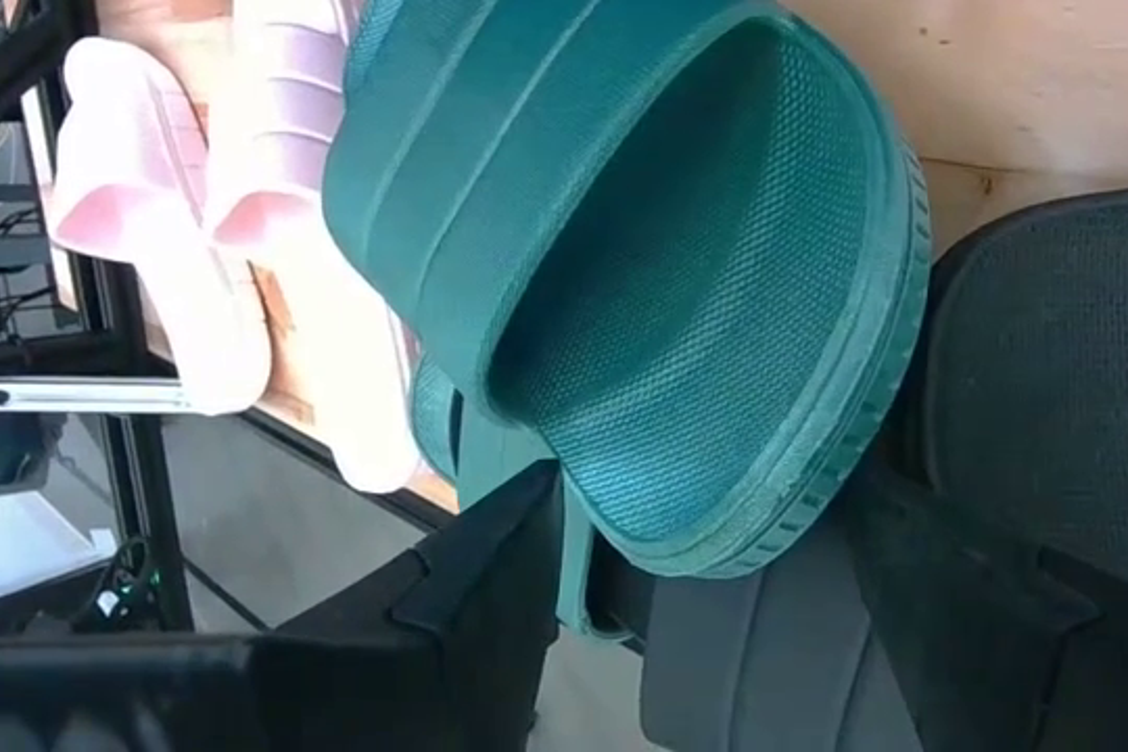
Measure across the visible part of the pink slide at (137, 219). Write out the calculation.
Physical size ≈ 24.0 cm
Edges: (75, 44), (207, 412)
Size in pixels = √((207 - 75)² + (412 - 44)²) = 391 px
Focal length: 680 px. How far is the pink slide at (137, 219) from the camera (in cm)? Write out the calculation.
Distance from the camera = focal length · physical size / size in pixels = 680 · 24.0 / 391 = 41.7 cm
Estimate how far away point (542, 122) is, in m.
0.112
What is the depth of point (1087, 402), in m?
0.105
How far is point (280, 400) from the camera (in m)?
0.418
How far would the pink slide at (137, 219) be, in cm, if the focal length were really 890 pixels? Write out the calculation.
Distance from the camera = focal length · physical size / size in pixels = 890 · 24.0 / 391 = 54.6 cm
